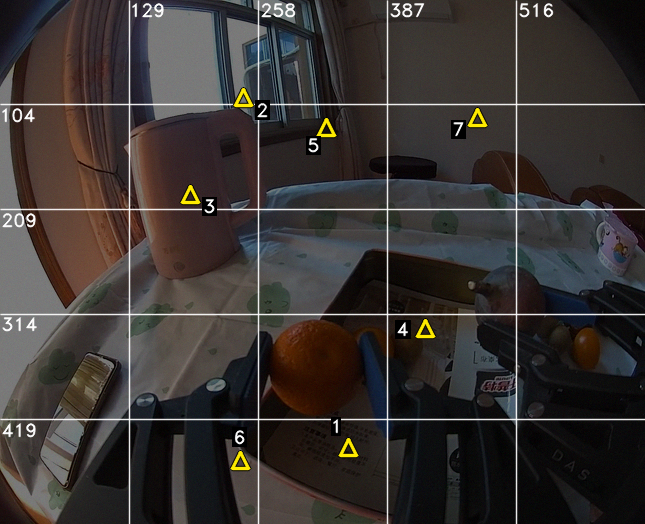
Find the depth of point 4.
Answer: 19 cm
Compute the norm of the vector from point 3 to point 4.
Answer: 30 cm
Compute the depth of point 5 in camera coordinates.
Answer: 192 cm
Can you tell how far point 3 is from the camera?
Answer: 27 cm
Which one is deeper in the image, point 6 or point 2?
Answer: point 2
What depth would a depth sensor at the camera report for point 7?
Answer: 155 cm
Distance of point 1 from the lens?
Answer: 12 cm
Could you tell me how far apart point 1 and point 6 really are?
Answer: 7 cm
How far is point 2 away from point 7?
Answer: 201 cm
